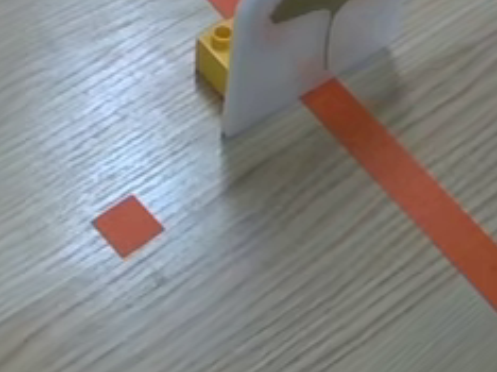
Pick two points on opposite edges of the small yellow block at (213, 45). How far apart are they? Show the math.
True span ≈ 2.6 cm
Opposite edges: (209, 84), (216, 23)
Apparent span = √((216 − 209)² + (84 − 23)²) = 61 px
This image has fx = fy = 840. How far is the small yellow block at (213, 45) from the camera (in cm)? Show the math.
Depth = focal length × true span ÷ apparent span = 840 × 2.6 ÷ 61 = 35.8 cm
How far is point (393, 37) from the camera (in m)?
0.365
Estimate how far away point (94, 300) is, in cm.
29.9
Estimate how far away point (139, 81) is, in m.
0.351
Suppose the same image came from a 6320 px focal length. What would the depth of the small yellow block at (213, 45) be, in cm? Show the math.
Depth = focal length × true span ÷ apparent span = 6320 × 2.6 ÷ 61 = 269.4 cm
